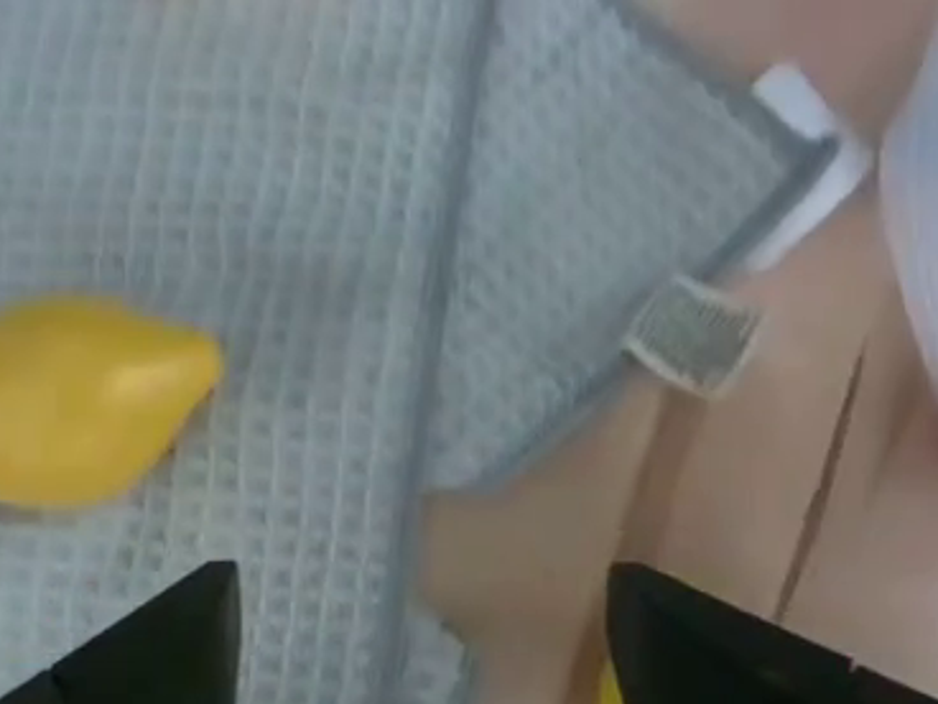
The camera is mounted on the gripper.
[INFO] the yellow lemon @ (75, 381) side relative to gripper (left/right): left
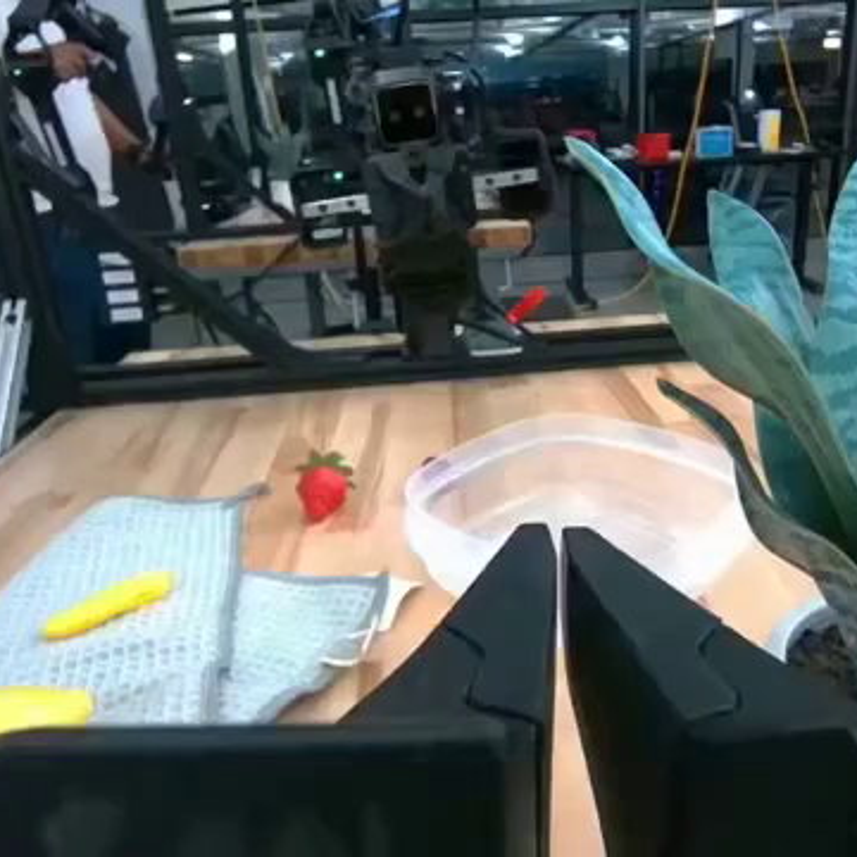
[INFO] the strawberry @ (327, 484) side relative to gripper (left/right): left
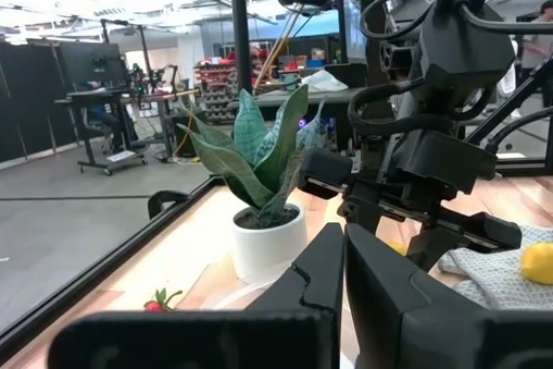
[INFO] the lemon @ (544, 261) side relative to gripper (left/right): right
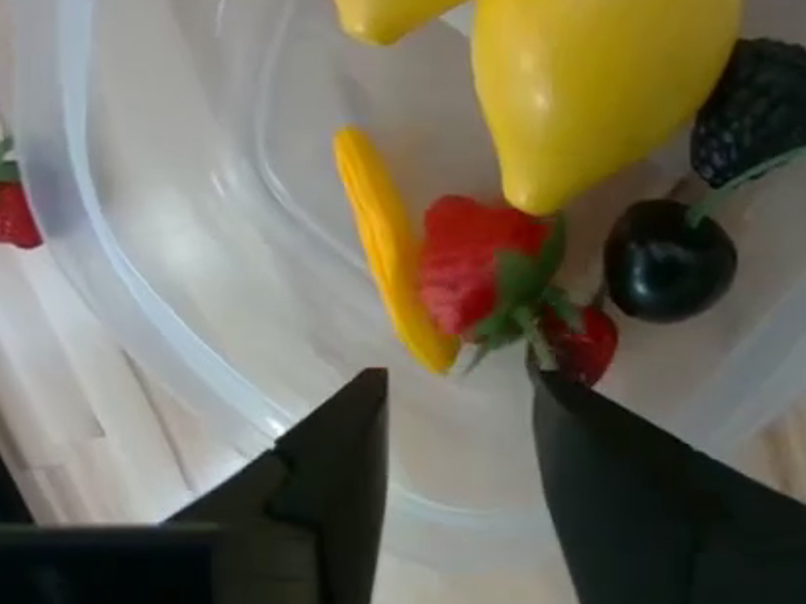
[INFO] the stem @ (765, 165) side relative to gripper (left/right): right
